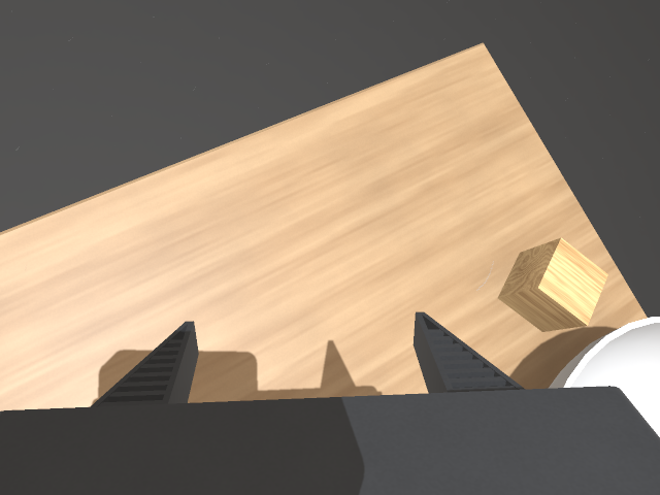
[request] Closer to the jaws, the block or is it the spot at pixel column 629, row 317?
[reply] the block
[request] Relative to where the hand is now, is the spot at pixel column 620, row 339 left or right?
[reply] right
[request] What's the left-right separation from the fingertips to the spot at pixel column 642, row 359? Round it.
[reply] 19 cm to the right
